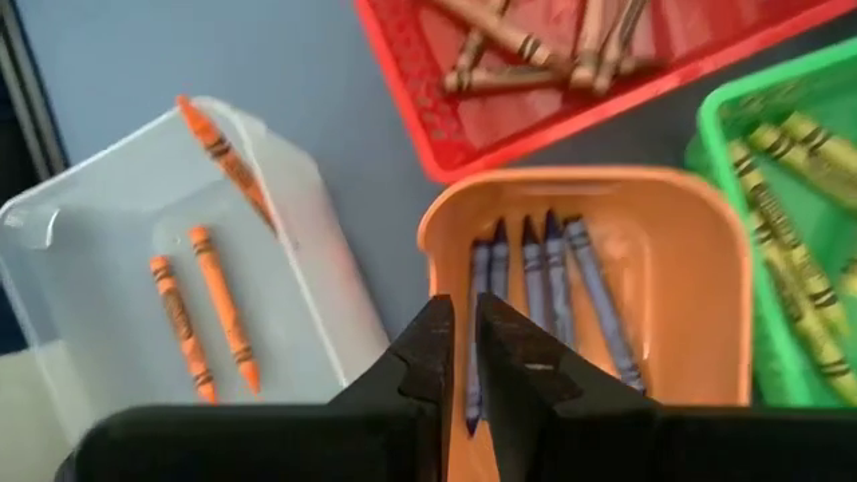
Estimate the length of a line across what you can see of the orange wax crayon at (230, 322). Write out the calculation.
Real size ≈ 9.3 cm
Edge pixels: (195, 226), (256, 392)
Size in the image = √((256 − 195)² + (392 − 226)²) = 177 px
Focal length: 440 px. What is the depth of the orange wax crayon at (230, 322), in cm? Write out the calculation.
Depth = focal length × real size ÷ size in the image = 440 × 9.3 ÷ 177 = 23.1 cm
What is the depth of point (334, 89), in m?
0.214
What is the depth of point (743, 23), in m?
0.170
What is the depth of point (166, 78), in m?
0.234
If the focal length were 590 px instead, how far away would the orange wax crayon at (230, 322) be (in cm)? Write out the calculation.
Depth = focal length × real size ÷ size in the image = 590 × 9.3 ÷ 177 = 31.0 cm
